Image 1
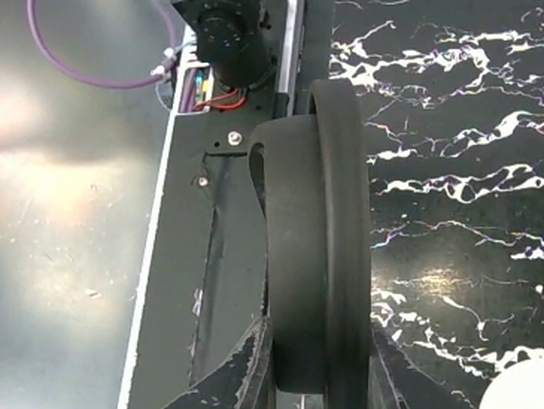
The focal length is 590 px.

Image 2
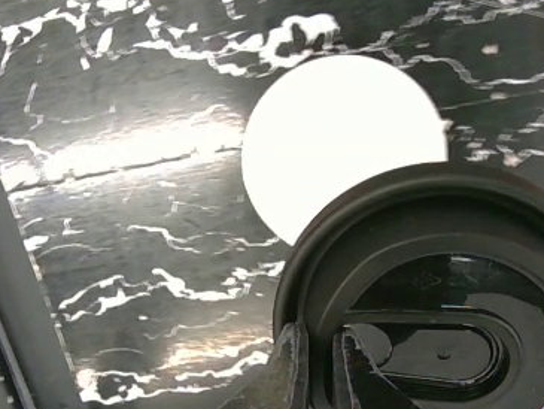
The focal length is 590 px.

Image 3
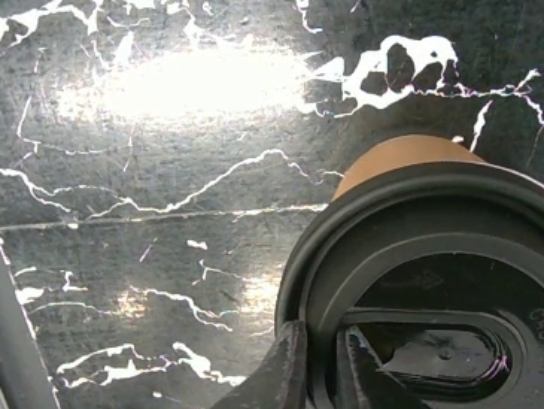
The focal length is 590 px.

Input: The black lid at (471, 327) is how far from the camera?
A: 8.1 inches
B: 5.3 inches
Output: B
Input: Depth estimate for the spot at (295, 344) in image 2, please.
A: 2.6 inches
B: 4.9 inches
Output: B
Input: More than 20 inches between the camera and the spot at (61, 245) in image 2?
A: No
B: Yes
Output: A
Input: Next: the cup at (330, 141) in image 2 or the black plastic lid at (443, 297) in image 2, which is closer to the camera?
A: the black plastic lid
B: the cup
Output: A
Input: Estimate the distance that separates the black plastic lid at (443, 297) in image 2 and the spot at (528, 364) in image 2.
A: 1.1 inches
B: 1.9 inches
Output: A
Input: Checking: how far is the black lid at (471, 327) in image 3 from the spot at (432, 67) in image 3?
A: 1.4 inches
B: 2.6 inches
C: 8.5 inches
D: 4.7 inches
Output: D
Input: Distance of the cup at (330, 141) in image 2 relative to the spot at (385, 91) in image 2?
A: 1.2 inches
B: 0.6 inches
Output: A
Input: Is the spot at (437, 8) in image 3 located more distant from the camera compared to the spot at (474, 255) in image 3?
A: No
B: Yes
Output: B
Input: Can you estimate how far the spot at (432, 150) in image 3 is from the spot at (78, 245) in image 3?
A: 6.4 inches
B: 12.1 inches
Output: A
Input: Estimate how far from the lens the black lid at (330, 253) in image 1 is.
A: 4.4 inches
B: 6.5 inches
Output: A
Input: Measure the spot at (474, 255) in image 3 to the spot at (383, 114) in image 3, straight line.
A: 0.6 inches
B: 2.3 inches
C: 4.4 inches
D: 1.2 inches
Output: C
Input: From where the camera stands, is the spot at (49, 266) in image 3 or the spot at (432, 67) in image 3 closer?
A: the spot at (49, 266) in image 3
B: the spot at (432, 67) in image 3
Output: B
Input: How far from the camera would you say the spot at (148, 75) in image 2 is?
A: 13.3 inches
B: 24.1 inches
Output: A
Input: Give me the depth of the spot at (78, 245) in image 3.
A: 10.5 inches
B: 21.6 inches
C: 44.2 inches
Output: A
